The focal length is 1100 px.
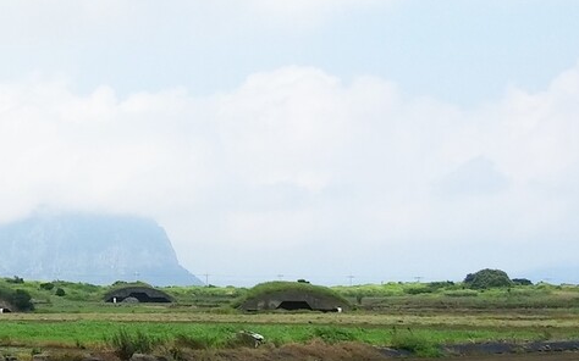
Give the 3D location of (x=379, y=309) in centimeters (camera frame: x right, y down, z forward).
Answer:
(571, 821, 6970)

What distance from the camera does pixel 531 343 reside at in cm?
3255

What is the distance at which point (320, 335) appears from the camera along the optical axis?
3299cm

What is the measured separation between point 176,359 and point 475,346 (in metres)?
9.67

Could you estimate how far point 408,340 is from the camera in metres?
30.8

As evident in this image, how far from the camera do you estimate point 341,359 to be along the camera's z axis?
93.4 ft

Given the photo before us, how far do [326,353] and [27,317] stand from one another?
86.3 ft

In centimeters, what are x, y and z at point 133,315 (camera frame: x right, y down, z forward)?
(-774, 671, 5413)

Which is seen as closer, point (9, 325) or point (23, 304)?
point (9, 325)

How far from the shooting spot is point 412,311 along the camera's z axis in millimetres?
63782

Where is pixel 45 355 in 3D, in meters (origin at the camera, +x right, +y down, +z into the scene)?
(-5.69, 4.09, 25.34)

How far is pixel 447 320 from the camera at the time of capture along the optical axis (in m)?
50.3

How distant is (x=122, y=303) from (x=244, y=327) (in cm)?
3915

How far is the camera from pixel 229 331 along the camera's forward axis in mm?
35434

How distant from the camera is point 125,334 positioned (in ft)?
85.5

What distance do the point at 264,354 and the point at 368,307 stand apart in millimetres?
44786

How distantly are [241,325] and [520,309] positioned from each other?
28.9 metres

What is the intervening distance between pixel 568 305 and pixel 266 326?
1364 inches

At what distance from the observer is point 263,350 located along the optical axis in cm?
2818
